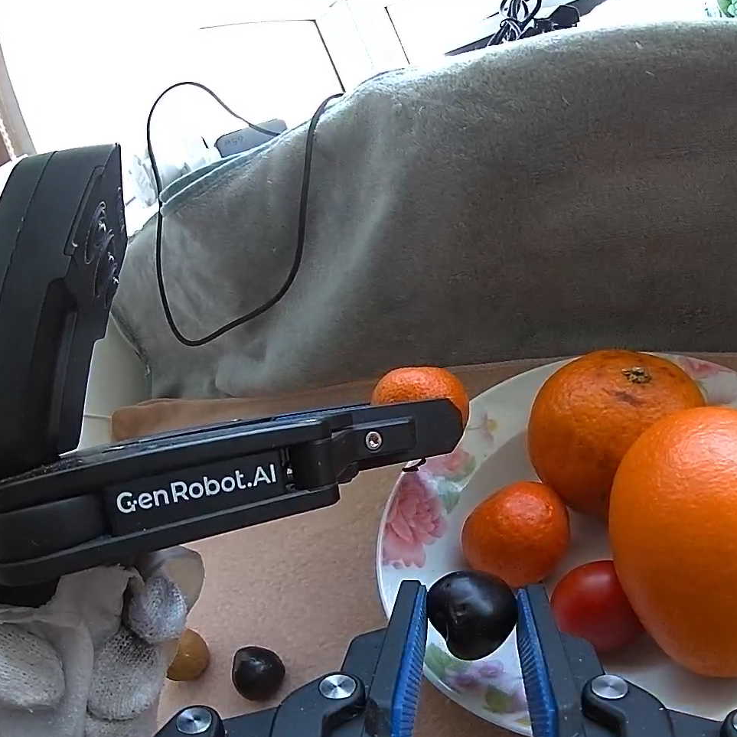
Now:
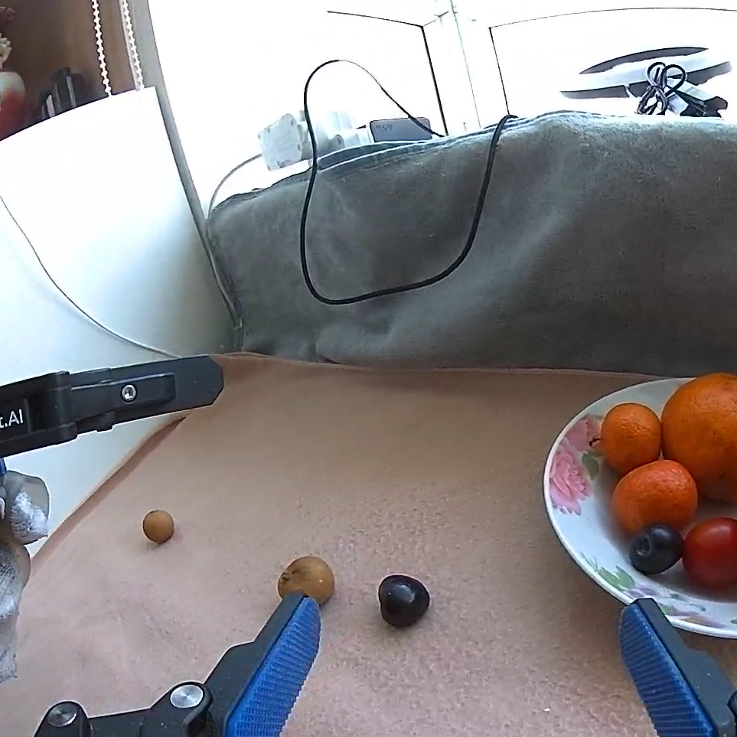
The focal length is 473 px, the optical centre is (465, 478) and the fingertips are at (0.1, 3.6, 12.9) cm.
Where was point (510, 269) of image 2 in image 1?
[350, 271]
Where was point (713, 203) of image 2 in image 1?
[564, 133]
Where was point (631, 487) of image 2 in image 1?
[473, 528]
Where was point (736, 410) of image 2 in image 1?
[610, 405]
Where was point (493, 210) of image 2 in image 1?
[327, 208]
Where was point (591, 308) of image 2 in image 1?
[449, 295]
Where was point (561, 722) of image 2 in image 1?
out of view
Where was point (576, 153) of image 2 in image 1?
[391, 118]
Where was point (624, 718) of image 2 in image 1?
out of view
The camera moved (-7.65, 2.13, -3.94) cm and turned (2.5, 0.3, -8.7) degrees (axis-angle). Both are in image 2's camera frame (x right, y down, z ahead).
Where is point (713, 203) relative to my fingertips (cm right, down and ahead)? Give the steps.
Same point in image 1: (564, 133)
Lens distortion: too large to triangulate
Estimated depth ~ 20.6 cm
Right of the camera ~ 14.0 cm
Down from the camera ~ -15.4 cm
From the fingertips = (right, down, depth) - fingertips = (14.0, -15.4, 20.6) - (0.1, 3.6, 12.9) = (13.9, -19.0, 7.7) cm
If I closed now, would that point be between the fingertips? no
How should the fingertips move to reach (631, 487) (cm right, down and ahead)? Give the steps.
Same point in image 1: (473, 528)
Lens distortion: small
With the camera's turn undone = (473, 528) rotated by (-2.5, -0.3, 8.7) degrees = (461, 549)
Shift in x = 461 - 631 = -170 px
Pixels from centre = 461 - 465 = -4 px
Depth = (focal length * move right - pixels from centre * move ahead) / shift = (473 * (-7.65) - (-4) * (-3.94)) / (-170) = (-3618.45 - 15.76) / (-170) = -3634.21 / (-170) = 21.4 cm
Right of the camera ~ 7.8 cm
Down from the camera ~ 0.5 cm
From the fingertips = (right, down, depth) - fingertips = (7.8, 0.5, 21.4) - (0.1, 3.6, 12.9) = (7.7, -3.1, 8.5) cm
If I closed now, would that point be between the fingertips? no
